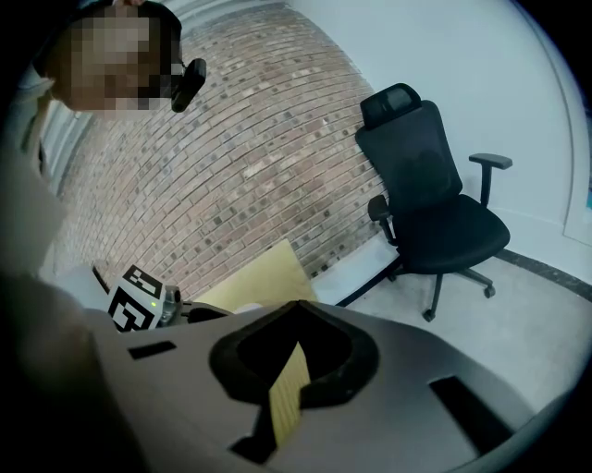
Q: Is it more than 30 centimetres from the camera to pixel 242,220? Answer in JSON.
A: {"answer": true}
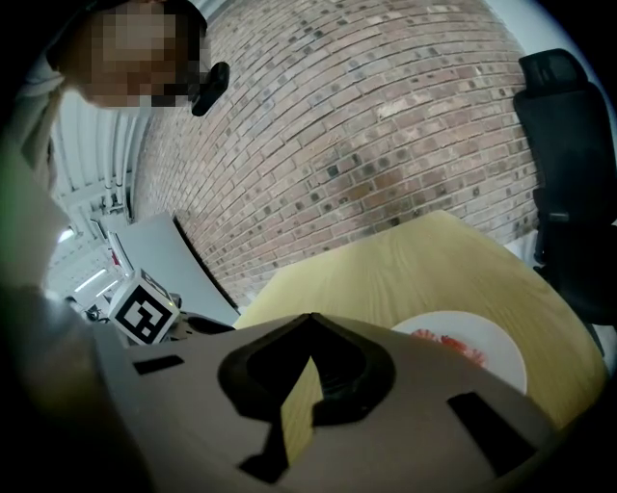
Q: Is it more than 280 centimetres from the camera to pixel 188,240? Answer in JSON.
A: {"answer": false}
